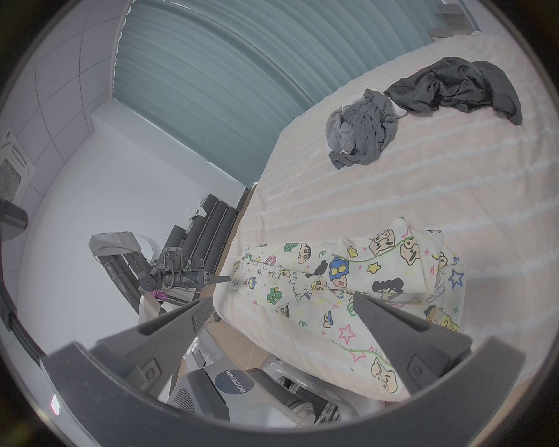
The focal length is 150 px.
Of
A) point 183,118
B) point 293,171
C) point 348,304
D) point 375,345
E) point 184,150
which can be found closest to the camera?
point 375,345

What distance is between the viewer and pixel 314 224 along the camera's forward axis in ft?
1.303

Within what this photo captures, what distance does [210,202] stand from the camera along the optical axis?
2.086 m

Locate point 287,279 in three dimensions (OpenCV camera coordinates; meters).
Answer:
(0.020, 0.127, 0.329)

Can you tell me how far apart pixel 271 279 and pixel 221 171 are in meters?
2.357

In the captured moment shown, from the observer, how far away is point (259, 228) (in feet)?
2.024

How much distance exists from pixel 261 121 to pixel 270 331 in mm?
1852

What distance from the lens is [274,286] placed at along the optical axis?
0.363m

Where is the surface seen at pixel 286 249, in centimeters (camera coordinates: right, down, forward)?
(2.1, 7.2, 41.7)

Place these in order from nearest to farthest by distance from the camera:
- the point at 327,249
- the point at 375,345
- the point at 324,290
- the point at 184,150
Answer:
the point at 375,345, the point at 324,290, the point at 327,249, the point at 184,150

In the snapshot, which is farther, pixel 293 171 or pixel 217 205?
pixel 217 205

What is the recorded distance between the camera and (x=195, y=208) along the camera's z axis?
6.550 ft

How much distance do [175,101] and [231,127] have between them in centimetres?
82.1

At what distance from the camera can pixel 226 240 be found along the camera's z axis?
214.1cm

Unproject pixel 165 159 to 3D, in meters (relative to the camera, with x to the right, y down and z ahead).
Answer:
(-1.586, -0.901, 1.699)

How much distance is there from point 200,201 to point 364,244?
225.6 centimetres

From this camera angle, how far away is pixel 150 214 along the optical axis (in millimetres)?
1590

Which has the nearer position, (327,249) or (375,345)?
(375,345)

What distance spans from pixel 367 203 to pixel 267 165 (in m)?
0.840

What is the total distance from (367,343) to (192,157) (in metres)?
2.590

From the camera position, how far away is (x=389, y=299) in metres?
0.161

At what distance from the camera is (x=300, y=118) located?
42.34 inches
